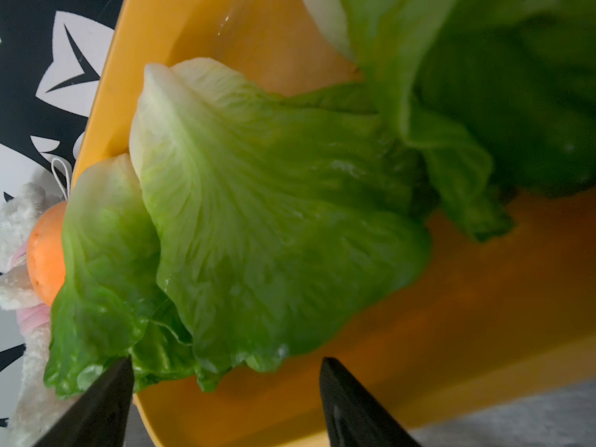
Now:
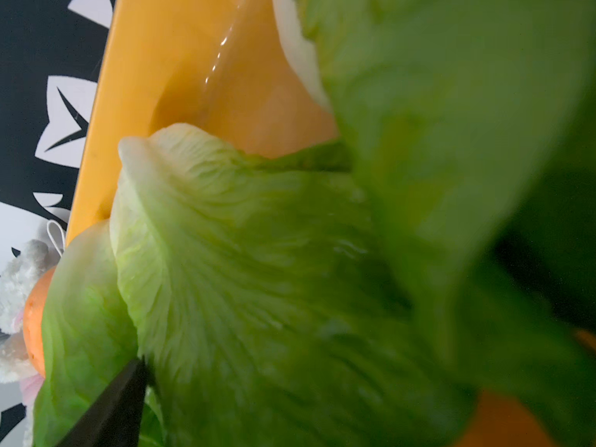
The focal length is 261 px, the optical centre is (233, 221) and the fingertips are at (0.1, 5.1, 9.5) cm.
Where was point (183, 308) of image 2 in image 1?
[214, 208]
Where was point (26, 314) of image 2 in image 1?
[32, 244]
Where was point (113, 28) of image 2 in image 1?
out of view
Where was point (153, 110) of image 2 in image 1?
[169, 49]
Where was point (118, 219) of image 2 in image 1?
[140, 143]
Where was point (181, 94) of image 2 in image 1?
[196, 37]
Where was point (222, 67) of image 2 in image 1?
[237, 14]
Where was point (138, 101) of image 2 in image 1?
[156, 37]
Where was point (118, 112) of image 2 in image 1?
[137, 46]
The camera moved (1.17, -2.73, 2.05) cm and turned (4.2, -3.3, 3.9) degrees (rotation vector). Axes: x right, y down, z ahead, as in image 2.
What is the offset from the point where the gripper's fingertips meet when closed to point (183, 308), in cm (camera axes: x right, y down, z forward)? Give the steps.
In image 1: (214, 208)
Lens distortion: small
With the camera's turn undone = (214, 208) rotated by (-4.2, 3.3, -3.9) degrees = (229, 228)
Shift in y = 228 - 308 = -80 px
Pixels from centre = 228 - 221 = 7 px
Depth = (focal length * move down - pixels from centre * move ahead) / shift = (261 * (-2.73) - 7 * 2.05) / (-80) = (-712.53 - 14.35) / (-80) = -726.88 / (-80) = 9.1 cm
Right of the camera ≈ -1.7 cm
Down from the camera ≈ 2.8 cm
From the fingertips = (right, down, depth) - fingertips = (-1.7, 2.8, 9.1) - (0.1, 5.1, 9.5) = (-1.8, -2.3, -0.4) cm
Between the fingers? no
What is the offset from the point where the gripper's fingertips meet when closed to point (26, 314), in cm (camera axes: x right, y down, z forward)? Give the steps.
In image 1: (32, 244)
Lens distortion: small, but non-square pixels can throw off triangulation
Estimated depth ≈ 23.8 cm
Right of the camera ≈ -18.8 cm
Down from the camera ≈ 7.9 cm
From the fingertips = (right, down, depth) - fingertips = (-18.8, 7.9, 23.8) - (0.1, 5.1, 9.5) = (-18.9, 2.8, 14.3) cm
Between the fingers? no
